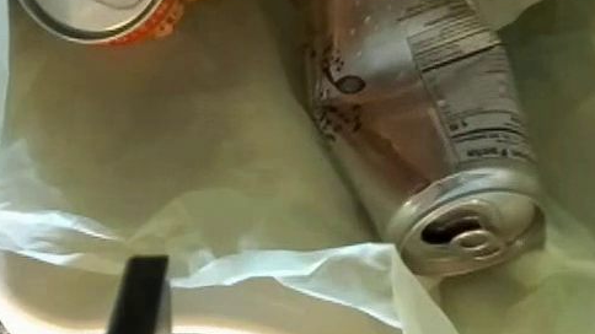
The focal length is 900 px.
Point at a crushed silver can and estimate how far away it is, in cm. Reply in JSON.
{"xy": [416, 108], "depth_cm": 32.1}
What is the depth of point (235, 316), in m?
0.278
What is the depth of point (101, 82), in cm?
31.9
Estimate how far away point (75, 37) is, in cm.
28.8
